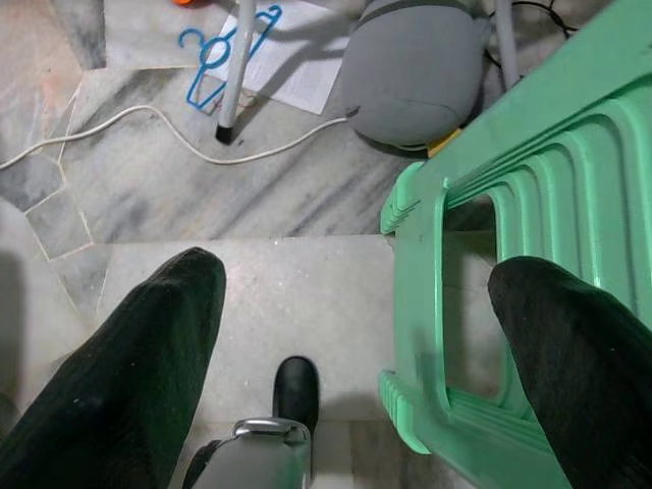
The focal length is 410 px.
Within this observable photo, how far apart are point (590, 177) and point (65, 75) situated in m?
0.87

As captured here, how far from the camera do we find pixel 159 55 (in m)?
0.75

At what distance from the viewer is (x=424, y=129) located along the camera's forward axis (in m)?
0.60

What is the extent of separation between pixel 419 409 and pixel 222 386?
0.34 m

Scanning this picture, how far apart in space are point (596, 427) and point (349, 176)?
2.162 feet

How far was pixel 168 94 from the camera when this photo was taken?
74.0 centimetres

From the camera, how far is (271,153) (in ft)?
2.36

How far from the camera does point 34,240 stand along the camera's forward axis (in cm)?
71.0

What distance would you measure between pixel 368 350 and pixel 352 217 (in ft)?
0.72

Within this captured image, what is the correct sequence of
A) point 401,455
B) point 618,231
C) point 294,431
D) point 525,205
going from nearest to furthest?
point 618,231, point 525,205, point 294,431, point 401,455

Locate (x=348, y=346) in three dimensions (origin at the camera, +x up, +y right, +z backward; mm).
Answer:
(-166, 37, -656)

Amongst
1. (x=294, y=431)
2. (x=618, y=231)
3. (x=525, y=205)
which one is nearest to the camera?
(x=618, y=231)

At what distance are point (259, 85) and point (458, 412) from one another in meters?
0.62

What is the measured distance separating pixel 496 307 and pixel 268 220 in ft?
2.02

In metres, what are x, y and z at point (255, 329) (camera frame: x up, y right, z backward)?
(-0.141, -0.113, -0.667)

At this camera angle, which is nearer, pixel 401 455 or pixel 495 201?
pixel 495 201

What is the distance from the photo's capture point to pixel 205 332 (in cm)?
8.9

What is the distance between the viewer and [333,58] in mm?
739

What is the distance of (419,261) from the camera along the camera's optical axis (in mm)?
472

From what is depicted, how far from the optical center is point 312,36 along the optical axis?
0.74 metres

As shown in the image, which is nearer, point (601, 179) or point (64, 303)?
point (601, 179)

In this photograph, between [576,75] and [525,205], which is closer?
[576,75]

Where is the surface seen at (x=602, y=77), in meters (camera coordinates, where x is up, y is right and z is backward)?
(0.081, 0.137, -0.203)
